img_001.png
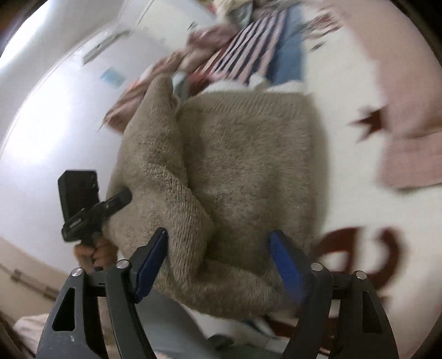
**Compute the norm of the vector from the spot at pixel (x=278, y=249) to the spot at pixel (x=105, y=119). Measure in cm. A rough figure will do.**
As the crow flies, the spot at pixel (x=278, y=249) to the spot at pixel (x=105, y=119) is 93cm.

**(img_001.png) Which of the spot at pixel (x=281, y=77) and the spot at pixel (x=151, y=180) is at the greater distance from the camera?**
Of the spot at pixel (x=281, y=77) and the spot at pixel (x=151, y=180), the more remote from the camera is the spot at pixel (x=281, y=77).

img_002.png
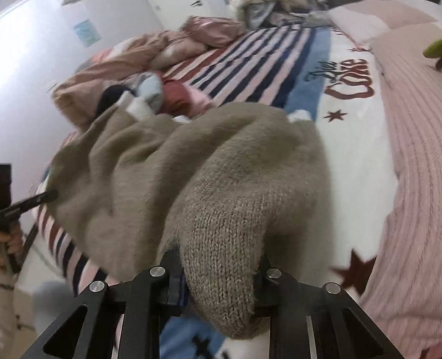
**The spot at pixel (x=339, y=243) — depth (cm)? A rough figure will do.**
From where the picture was taken, the spot at pixel (x=339, y=243) is about 16cm away.

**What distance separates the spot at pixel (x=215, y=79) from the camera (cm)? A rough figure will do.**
In camera coordinates, the spot at pixel (x=215, y=79) has a depth of 58cm.

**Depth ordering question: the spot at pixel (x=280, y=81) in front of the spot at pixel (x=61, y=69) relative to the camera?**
Yes.

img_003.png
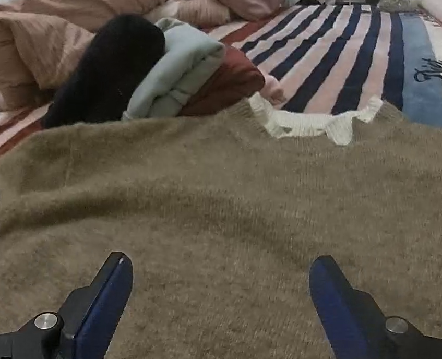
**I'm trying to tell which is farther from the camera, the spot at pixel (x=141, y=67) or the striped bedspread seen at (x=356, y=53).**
Checking the spot at pixel (x=141, y=67) against the striped bedspread seen at (x=356, y=53), the farther from the camera turns out to be the striped bedspread seen at (x=356, y=53).

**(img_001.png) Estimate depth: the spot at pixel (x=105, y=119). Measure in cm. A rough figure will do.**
Judging by eye, the spot at pixel (x=105, y=119) is 68cm from the camera.

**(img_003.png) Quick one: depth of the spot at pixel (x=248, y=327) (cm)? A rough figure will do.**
From the lens, the spot at pixel (x=248, y=327) is about 16cm away.

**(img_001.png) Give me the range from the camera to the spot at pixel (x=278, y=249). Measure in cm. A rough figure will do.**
The range from the camera to the spot at pixel (x=278, y=249) is 10cm.

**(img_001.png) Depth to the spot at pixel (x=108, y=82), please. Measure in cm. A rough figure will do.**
The spot at pixel (x=108, y=82) is at a depth of 192cm.

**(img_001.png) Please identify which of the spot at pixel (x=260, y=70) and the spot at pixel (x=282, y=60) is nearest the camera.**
Between the spot at pixel (x=260, y=70) and the spot at pixel (x=282, y=60), the one that comes first in depth is the spot at pixel (x=282, y=60).

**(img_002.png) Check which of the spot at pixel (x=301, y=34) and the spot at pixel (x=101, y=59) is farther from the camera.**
Of the pair the spot at pixel (x=301, y=34) and the spot at pixel (x=101, y=59), the one farther out is the spot at pixel (x=101, y=59).

